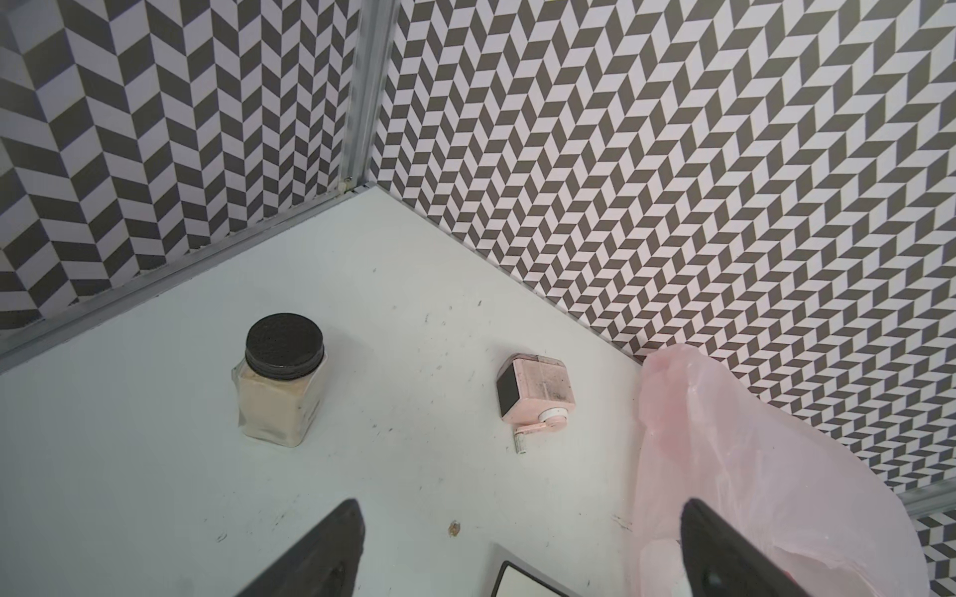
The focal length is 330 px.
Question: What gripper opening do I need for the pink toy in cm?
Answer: 8.6 centimeters

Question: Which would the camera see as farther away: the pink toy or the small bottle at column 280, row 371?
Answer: the pink toy

